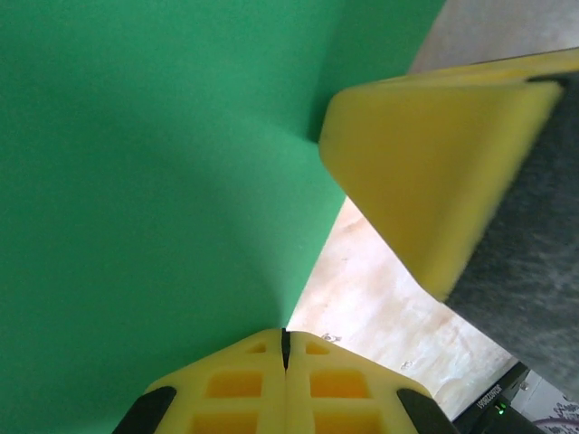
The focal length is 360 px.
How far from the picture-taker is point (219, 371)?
71 millimetres

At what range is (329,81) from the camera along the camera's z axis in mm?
76

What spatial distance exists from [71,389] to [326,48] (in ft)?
0.281

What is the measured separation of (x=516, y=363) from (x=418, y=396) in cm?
42.5

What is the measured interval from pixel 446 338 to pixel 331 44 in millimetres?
186

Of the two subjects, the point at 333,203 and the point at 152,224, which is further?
the point at 333,203

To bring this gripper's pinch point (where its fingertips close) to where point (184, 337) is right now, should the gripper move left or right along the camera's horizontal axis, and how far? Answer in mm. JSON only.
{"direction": "left", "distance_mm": 24}

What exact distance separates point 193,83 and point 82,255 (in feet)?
0.114

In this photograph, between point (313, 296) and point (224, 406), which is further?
point (313, 296)

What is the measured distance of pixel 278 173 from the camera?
0.254 ft

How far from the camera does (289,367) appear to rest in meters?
0.072

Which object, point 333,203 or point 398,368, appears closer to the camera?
point 333,203

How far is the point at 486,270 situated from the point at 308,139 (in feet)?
0.144

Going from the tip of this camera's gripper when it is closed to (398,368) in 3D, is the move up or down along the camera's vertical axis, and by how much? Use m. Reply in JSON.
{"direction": "down", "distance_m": 0.040}

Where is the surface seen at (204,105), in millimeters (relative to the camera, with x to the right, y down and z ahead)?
(-14, -20, 62)

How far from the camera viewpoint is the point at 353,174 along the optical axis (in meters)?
0.069

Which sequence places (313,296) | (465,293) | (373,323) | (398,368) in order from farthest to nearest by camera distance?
(398,368) → (373,323) → (313,296) → (465,293)

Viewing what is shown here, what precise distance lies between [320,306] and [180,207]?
0.202ft

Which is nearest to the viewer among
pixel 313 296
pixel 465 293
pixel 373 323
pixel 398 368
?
pixel 465 293

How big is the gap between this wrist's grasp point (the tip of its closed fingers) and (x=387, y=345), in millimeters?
80

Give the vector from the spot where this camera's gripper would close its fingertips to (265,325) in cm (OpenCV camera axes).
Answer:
(-0.6, -0.5, 0.5)

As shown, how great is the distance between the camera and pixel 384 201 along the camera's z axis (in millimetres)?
63

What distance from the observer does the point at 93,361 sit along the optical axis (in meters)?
0.071

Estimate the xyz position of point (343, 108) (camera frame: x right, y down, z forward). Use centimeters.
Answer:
(1.2, -2.2, 6.9)

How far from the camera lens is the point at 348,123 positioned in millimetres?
68

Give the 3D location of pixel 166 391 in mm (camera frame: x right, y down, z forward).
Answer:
(-21, 31, 63)

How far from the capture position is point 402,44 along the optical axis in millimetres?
84
